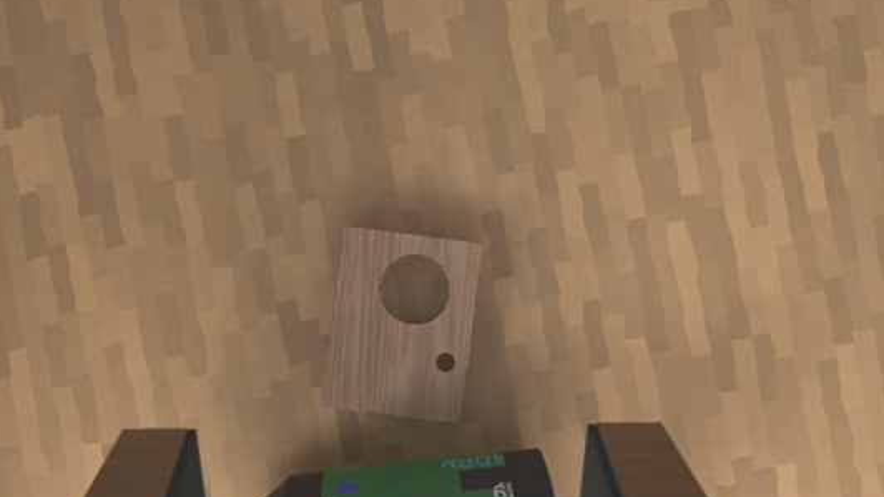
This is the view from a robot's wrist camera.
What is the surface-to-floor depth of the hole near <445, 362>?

10mm

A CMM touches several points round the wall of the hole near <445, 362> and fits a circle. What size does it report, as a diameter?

8mm

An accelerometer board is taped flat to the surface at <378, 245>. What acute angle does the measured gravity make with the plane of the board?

90 degrees

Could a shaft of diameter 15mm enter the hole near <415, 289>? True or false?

true

